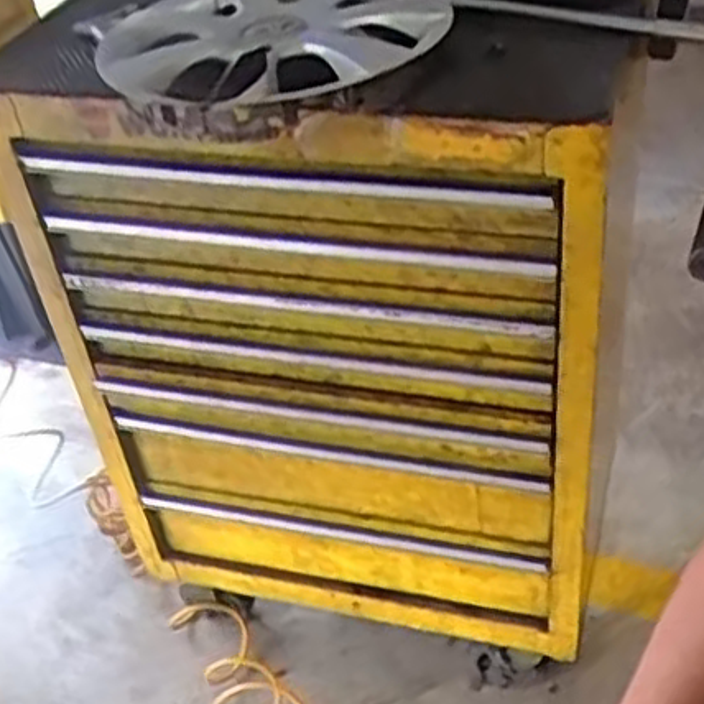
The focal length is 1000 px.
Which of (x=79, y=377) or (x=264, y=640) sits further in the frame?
(x=264, y=640)

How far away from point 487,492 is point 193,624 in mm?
662

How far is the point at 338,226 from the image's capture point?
1.048 m

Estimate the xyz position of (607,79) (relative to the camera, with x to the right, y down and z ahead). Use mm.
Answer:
(240, -255, 938)

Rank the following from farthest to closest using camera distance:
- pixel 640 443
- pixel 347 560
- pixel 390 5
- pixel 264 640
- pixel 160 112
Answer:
pixel 640 443, pixel 264 640, pixel 347 560, pixel 390 5, pixel 160 112

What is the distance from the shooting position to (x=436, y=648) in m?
1.557

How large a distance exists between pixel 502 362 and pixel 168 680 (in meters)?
0.872

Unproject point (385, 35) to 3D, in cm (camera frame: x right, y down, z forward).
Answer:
(3.2, -29.8, 95.2)

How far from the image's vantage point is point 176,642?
1678 millimetres

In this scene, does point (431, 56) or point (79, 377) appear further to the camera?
point (79, 377)

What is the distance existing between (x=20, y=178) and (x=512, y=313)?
20.85 inches

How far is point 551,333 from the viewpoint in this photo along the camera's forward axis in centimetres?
106.6

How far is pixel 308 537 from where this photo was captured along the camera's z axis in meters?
1.382

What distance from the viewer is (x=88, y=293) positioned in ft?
3.914

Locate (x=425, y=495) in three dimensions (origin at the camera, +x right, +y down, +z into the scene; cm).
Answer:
(9.5, 18.7, 129.7)

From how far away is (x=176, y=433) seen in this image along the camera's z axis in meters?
1.340

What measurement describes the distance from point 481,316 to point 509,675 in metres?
0.689

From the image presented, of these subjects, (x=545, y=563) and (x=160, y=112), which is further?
(x=545, y=563)

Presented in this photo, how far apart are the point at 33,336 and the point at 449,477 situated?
122.1 cm

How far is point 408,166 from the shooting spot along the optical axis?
970 mm

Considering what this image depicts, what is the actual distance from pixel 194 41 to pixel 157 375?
43.9cm

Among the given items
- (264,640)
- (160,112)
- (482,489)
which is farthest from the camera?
(264,640)

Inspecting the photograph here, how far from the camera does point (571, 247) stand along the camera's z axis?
95.3cm
